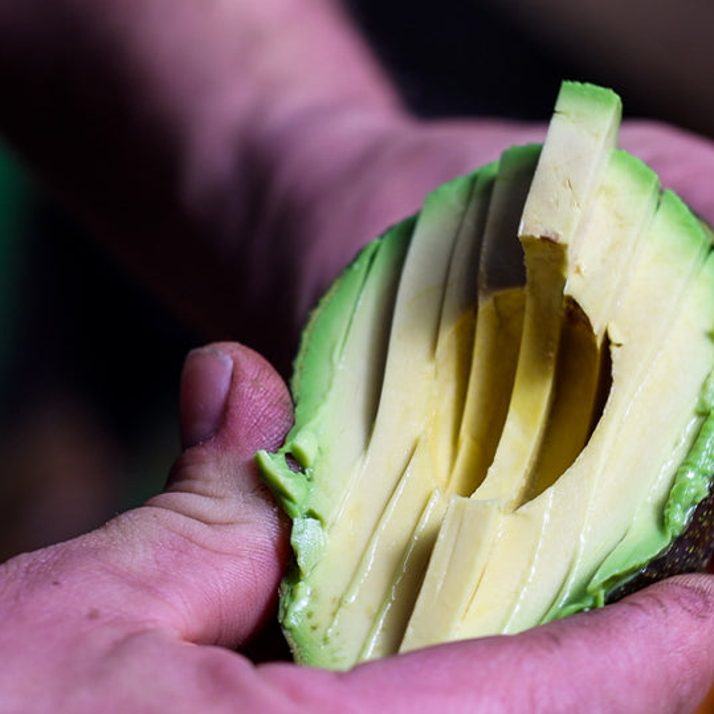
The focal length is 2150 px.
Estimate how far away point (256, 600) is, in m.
0.315
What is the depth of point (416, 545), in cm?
32.9
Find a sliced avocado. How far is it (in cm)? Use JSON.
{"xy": [514, 402], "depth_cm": 34.7}
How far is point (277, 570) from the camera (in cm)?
31.9
